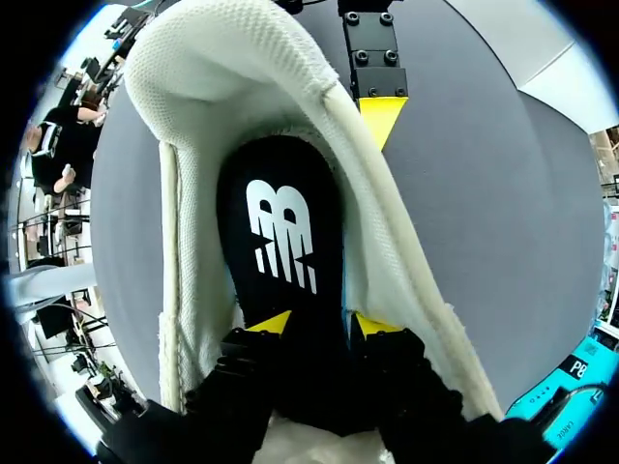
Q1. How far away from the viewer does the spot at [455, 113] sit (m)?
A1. About 0.113 m from the camera.

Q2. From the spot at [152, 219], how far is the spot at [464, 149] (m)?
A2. Roughly 0.283 m in a straight line.

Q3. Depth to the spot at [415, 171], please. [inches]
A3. That's 4.7 in.

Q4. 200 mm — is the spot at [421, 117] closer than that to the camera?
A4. Yes

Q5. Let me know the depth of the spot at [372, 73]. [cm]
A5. I'd estimate 5.6 cm.

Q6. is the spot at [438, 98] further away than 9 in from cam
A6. No

